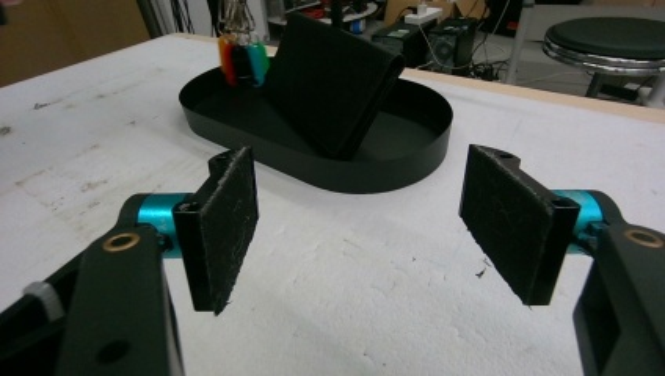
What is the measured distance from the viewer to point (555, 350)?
0.161 meters

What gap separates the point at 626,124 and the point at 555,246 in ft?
1.088

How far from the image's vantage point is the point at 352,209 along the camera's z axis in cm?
24.8

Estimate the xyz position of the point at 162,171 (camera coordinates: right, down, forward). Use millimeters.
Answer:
(-152, -14, 304)

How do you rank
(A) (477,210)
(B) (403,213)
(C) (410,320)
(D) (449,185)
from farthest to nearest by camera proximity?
(D) (449,185) → (B) (403,213) → (C) (410,320) → (A) (477,210)

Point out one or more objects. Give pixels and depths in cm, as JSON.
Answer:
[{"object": "wallet", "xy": [333, 82], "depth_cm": 30.3}, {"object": "tray", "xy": [392, 168], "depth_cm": 24.6}, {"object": "tags", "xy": [242, 60], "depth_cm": 39.9}]

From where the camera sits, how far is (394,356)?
6.48 inches

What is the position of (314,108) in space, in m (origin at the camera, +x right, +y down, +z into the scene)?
(-0.017, -0.073, 0.318)

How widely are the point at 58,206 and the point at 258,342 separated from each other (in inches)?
8.68

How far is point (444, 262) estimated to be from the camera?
0.673 ft

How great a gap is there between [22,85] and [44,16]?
4.634 feet

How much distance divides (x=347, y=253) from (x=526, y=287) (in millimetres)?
142

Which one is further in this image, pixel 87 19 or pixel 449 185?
pixel 87 19

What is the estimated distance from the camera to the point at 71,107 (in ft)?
1.422

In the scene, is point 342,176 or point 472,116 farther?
point 472,116

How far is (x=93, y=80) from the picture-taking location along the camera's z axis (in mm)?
510

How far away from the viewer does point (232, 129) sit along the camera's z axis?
0.298m

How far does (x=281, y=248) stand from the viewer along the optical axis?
0.223 meters
